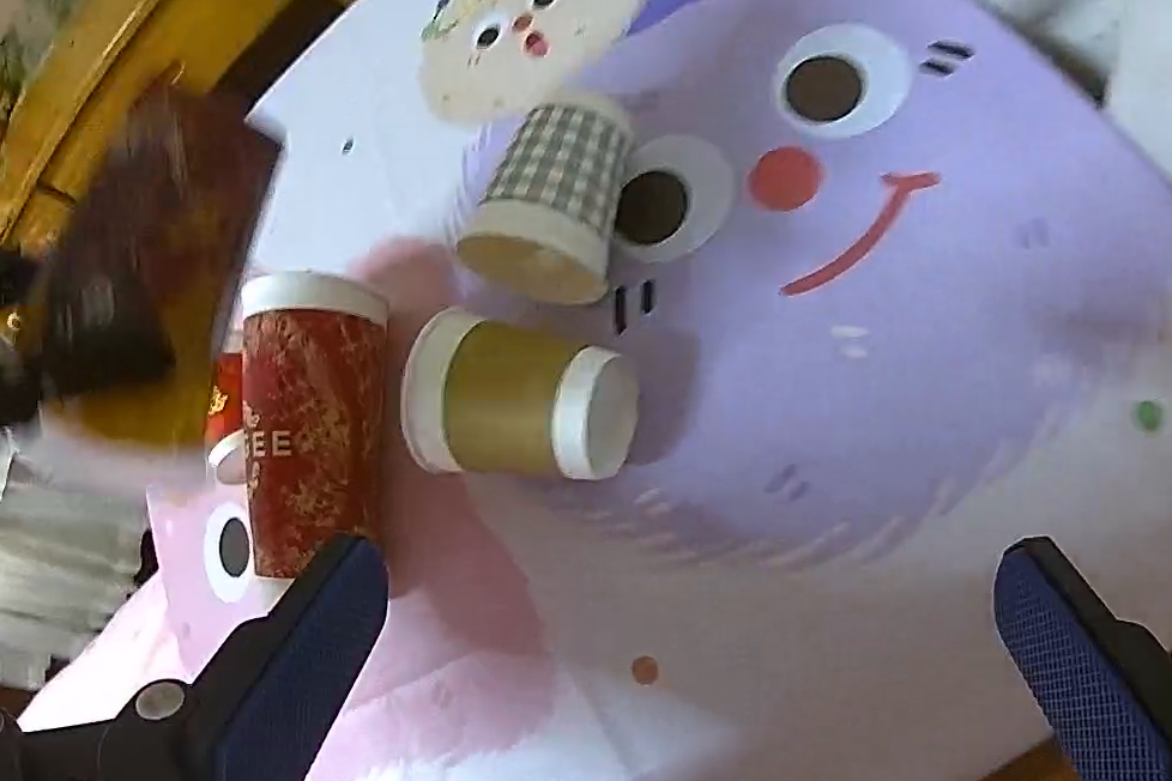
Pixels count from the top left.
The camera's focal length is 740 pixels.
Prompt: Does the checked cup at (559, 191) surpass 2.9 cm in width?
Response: yep

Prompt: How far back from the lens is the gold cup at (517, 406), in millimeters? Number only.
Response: 294

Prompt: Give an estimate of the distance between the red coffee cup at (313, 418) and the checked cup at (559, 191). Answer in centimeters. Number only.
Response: 17.0

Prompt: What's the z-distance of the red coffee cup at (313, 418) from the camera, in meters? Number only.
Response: 0.335

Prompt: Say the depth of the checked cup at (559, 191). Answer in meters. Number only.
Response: 0.315

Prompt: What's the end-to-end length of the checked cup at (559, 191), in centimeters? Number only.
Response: 9.7

